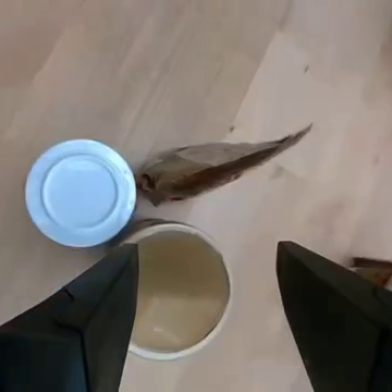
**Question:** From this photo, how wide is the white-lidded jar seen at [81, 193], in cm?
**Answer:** 4.3 cm

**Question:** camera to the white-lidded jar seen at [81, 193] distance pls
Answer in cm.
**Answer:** 14.2 cm

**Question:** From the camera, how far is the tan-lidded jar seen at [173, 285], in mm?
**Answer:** 152 mm

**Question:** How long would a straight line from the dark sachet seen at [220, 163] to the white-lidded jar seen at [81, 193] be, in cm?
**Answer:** 6.3 cm

